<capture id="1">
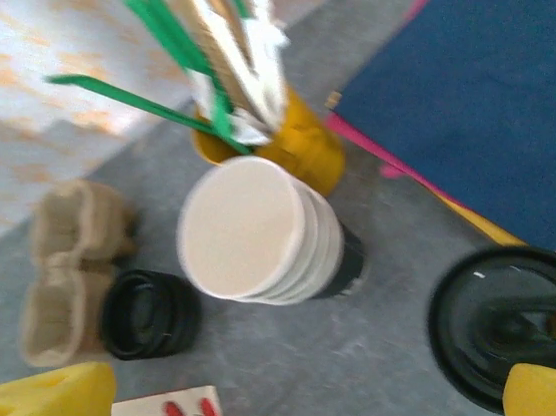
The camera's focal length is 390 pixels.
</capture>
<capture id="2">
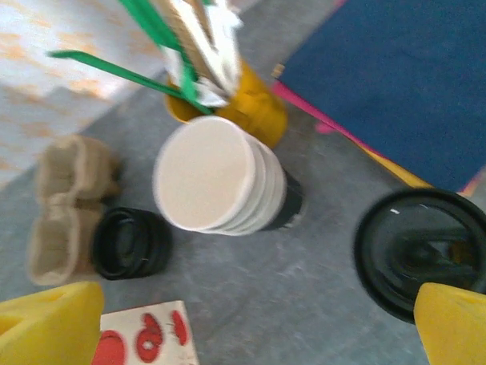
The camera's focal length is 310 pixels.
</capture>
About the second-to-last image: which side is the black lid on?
Right.
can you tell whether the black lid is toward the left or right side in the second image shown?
Right.
